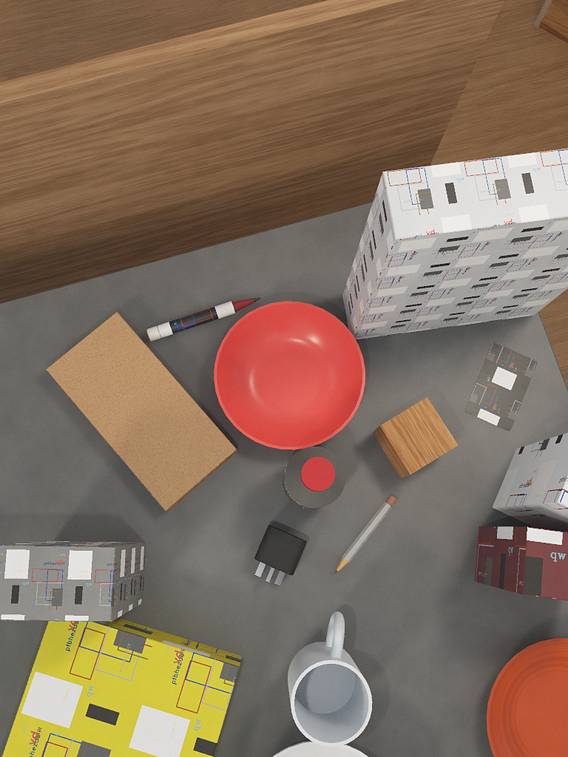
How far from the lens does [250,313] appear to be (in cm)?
80.4

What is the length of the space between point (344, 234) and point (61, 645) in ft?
1.715

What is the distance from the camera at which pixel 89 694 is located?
0.708m

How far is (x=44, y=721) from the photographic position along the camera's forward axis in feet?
2.304

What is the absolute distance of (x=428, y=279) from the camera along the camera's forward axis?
654 mm

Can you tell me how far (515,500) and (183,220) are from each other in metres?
0.573

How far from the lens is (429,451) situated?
761 mm

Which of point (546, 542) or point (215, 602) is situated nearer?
point (546, 542)

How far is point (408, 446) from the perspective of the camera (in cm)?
76.1

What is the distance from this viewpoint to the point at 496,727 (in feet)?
2.456

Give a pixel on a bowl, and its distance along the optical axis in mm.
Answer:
(289, 375), 827 mm

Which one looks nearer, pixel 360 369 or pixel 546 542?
pixel 546 542

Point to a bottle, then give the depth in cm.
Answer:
(313, 478), 66.8 cm

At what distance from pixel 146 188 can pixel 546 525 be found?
1.936 ft

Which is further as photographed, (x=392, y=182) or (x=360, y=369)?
(x=360, y=369)

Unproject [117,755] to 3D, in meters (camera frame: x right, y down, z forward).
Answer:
(-0.154, 0.348, 0.698)

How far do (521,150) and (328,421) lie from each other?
101.6 cm

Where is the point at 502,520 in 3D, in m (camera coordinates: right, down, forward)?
(0.233, 0.151, 0.806)

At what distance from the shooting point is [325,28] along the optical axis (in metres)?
0.710
